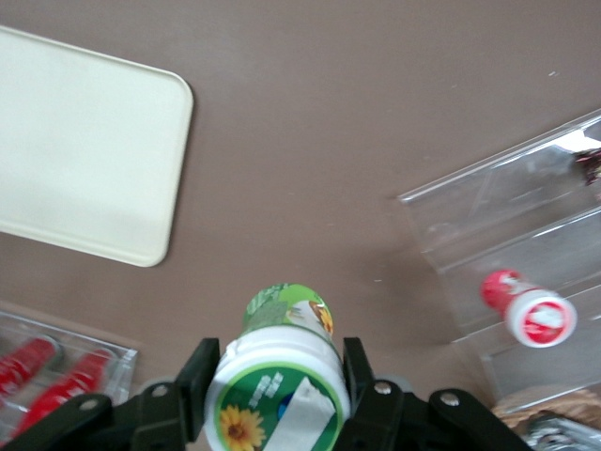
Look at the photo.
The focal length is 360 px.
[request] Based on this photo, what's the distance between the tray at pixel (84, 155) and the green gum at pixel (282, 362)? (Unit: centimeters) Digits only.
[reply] 48.8
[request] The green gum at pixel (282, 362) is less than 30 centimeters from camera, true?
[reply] yep
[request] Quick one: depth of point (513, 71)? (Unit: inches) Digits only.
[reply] 17.9
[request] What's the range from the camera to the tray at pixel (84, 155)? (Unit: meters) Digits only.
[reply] 0.490
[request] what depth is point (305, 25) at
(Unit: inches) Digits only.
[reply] 17.7
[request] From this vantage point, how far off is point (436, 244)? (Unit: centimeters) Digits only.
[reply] 50.6
